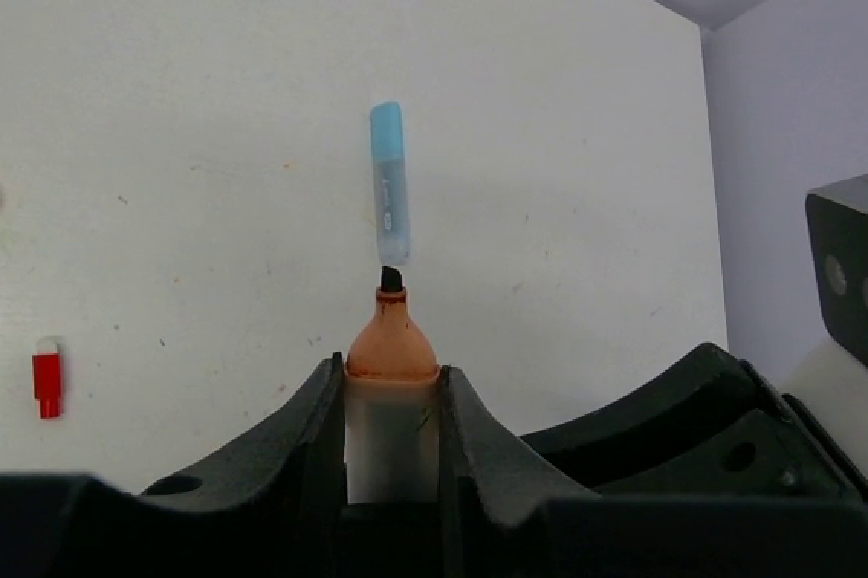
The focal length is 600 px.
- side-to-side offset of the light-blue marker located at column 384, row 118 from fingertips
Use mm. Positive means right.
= -25
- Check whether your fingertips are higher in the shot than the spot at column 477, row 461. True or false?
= true
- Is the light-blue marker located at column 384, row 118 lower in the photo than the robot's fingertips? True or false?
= false
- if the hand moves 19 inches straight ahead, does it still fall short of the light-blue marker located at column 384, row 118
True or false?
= false
